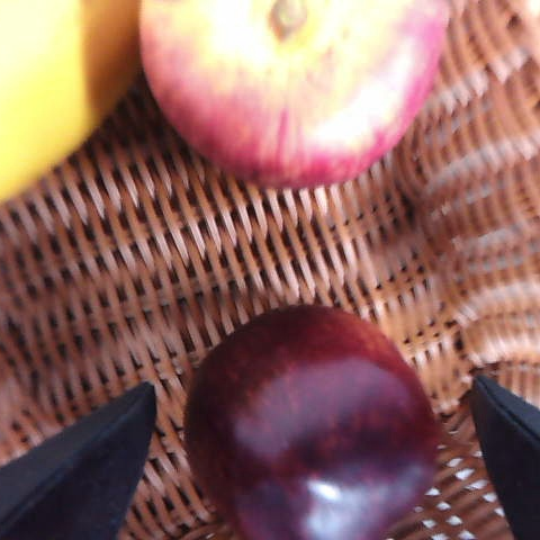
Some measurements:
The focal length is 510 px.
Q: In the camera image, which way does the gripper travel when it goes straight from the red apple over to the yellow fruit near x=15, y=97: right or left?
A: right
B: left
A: B
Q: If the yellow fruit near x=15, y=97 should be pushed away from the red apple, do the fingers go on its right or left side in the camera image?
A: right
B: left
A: A
